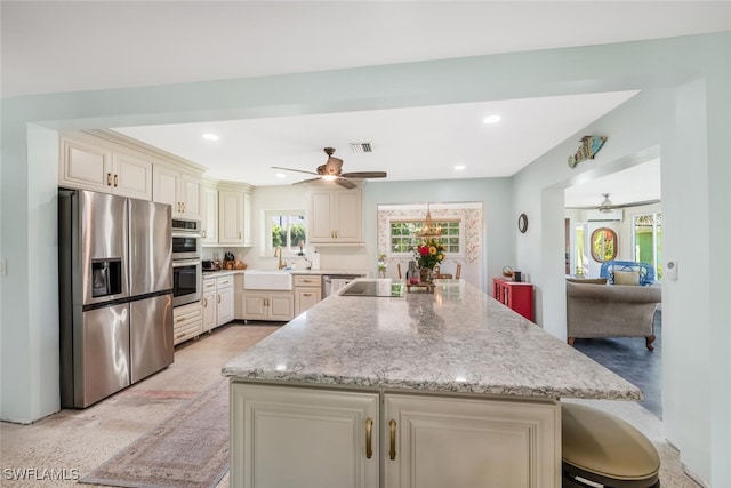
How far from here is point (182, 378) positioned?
3.00 meters

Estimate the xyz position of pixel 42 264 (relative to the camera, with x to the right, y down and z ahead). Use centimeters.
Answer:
(-235, 15, 227)

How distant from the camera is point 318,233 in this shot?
5152mm

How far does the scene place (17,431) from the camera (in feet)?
6.99

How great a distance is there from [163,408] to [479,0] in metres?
3.31

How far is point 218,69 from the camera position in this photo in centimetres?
185

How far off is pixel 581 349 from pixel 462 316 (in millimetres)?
3020

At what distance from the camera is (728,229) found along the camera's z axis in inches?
60.4

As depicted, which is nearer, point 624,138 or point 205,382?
point 624,138

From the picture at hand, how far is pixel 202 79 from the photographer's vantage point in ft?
6.46

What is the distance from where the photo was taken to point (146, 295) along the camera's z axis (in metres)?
2.93

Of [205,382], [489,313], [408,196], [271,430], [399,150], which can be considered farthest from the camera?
[408,196]

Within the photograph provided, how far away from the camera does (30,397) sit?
2.21 meters

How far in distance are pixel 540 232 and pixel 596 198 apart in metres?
4.35

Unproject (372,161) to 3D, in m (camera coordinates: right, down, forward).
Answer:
(0.09, -1.04, 3.94)

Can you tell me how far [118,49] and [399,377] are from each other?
7.03 feet

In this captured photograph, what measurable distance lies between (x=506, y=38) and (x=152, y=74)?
2.04 meters

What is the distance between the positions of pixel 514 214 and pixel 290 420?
474 cm

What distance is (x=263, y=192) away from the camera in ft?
18.5

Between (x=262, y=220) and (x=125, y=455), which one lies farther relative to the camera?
(x=262, y=220)

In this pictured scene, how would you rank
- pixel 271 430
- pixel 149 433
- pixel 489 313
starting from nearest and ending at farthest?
1. pixel 271 430
2. pixel 489 313
3. pixel 149 433

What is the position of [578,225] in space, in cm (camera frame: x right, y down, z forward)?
(584, -50, 857)

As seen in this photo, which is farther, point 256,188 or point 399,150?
point 256,188
